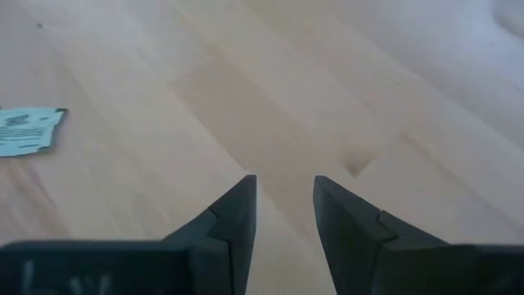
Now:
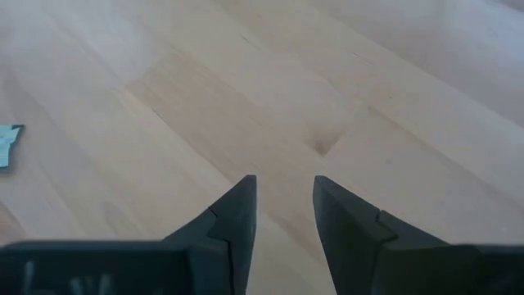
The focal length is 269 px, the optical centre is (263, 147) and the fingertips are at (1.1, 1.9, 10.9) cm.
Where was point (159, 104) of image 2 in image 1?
[197, 105]
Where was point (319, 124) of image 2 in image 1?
[352, 145]
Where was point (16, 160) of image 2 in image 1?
[57, 141]
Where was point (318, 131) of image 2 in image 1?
[351, 151]
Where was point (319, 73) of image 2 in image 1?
[354, 94]
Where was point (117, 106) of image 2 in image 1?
[158, 102]
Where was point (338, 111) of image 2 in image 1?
[372, 133]
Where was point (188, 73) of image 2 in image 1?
[227, 78]
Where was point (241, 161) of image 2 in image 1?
[270, 168]
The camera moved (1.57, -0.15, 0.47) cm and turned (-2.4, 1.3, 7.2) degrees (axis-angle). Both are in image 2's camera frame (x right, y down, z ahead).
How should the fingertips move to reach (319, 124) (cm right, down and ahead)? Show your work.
In image 1: (352, 145)
Lens distortion: small
Without the rotation = (352, 145) rotated by (2.4, -1.3, -7.2) degrees = (344, 123)
Disparity in x = 344 - 319 = 25 px
Pixels from centre = 344 - 263 = 81 px
Depth = (focal length * move right - pixels from centre * move ahead) / disparity = (269 * 1.57 - 81 * 0.47) / 25 = (422.33 - 38.07) / 25 = 384.26 / 25 = 15.4 cm
Right of the camera = (x - centre x) * depth / focal length = (319 - 263) * 15.4 / 269 = 3.2 cm
Down from the camera = (y - centre y) * depth / focal length = (124 - 147) * 15.4 / 269 = -1.3 cm
From the fingertips = (right, down, depth) - fingertips = (3.2, -1.3, 15.4) - (1.1, 1.9, 10.9) = (2.1, -3.2, 4.5) cm
Would closing now pinch that exact spot? no
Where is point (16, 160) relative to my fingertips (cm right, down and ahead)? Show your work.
In image 1: (57, 141)
Lens distortion: small
Without the rotation = (57, 141) rotated by (2.4, -1.3, -7.2) degrees = (47, 156)
Disparity in x = 47 - 16 = 31 px
Pixels from centre = 47 - 263 = -216 px
Depth = (focal length * move right - pixels from centre * move ahead) / disparity = (269 * 1.57 - (-216) * 0.47) / 31 = (422.33 - (-101.52)) / 31 = 523.85 / 31 = 16.9 cm
Right of the camera: about -15.7 cm
Down from the camera: about 0.8 cm
From the fingertips = (right, down, depth) - fingertips = (-15.7, 0.8, 16.9) - (1.1, 1.9, 10.9) = (-16.8, -1.1, 6.0) cm
Would closing now pinch that exact spot? no
